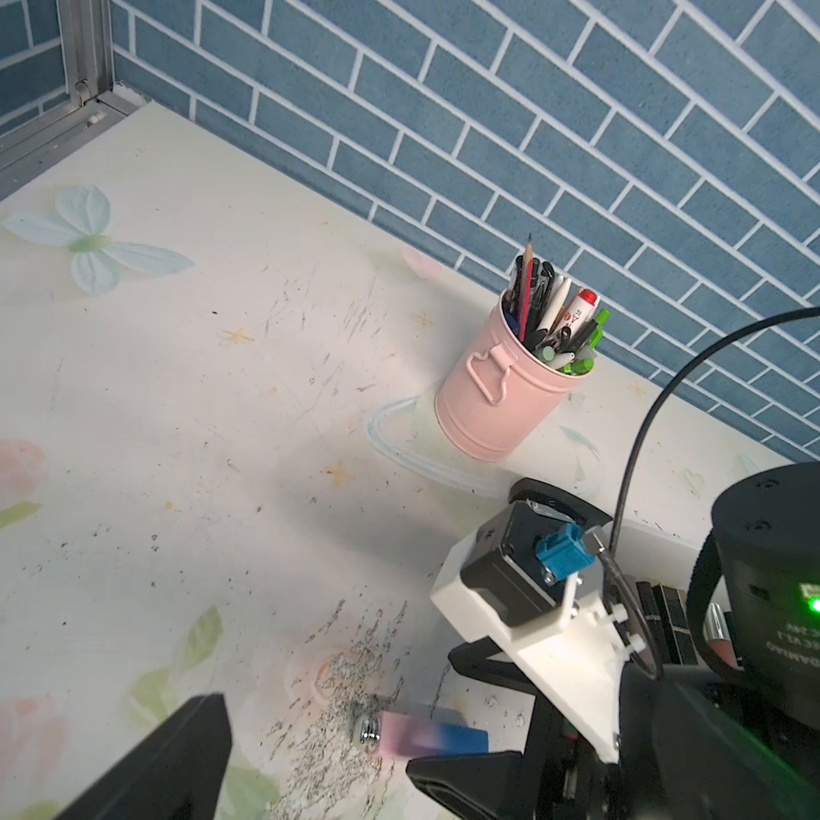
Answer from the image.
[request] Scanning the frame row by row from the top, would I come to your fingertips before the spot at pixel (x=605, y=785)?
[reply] yes
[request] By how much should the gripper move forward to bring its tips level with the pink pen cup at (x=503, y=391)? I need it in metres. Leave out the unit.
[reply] 0.270
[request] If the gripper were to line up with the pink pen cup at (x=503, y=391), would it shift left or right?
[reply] right
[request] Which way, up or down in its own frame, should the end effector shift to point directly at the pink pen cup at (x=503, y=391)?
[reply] down
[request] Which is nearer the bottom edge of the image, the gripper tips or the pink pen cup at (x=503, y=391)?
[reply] the gripper tips
